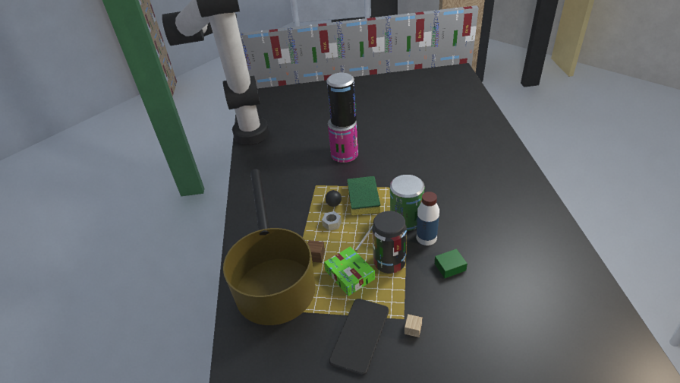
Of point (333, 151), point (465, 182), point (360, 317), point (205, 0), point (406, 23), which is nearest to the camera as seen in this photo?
point (360, 317)

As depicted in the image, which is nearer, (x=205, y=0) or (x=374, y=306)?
(x=374, y=306)

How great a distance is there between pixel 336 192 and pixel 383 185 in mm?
134

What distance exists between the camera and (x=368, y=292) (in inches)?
37.76

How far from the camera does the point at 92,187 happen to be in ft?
8.574

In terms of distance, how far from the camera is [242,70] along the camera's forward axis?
1217mm

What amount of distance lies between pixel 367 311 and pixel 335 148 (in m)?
0.480

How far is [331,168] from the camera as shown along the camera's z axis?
49.73 inches

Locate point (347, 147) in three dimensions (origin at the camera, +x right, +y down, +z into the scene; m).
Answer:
(0.021, -0.113, 1.240)

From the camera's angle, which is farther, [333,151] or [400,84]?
[400,84]

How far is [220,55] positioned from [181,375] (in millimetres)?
1198

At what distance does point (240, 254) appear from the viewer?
3.204 ft

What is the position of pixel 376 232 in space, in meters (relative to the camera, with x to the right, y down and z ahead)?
(0.071, 0.079, 0.924)

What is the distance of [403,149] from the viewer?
130.1cm

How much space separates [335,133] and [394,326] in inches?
20.54

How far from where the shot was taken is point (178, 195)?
2.508 metres

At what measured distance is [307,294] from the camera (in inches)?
36.38
